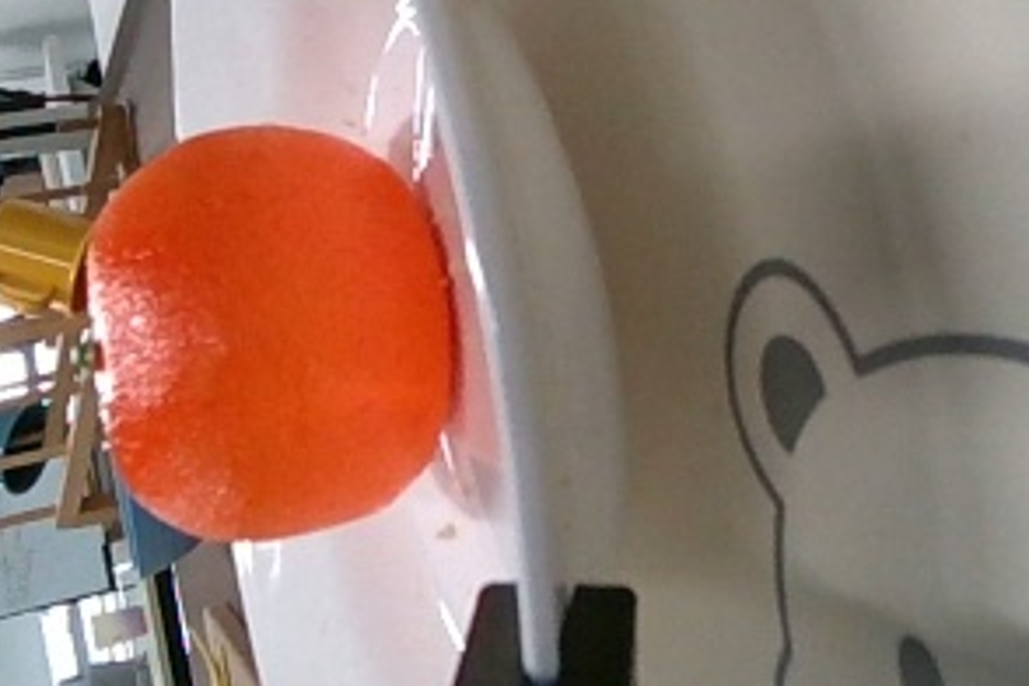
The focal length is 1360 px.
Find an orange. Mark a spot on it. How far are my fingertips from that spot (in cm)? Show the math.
Where the fingertips would meet: pixel (564, 670), depth ~ 16.4 cm
Orange: pixel (274, 330), depth ~ 20.9 cm
Forward = object depth - fingertip depth = 20.9 - 16.4 = 4.5 cm
Right of the fingertips ~ -4.8 cm
Down from the fingertips ~ -3.6 cm
Distance = sqrt(forward**2 + right**2 + down**2) = sqrt(4.5**2 + (-4.8)**2 + (-3.6)**2) = 7.5 cm
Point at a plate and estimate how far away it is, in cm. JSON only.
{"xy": [320, 15], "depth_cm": 25.0}
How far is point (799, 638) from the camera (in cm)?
18.5
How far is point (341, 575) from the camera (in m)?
0.272
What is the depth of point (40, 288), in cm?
92.8
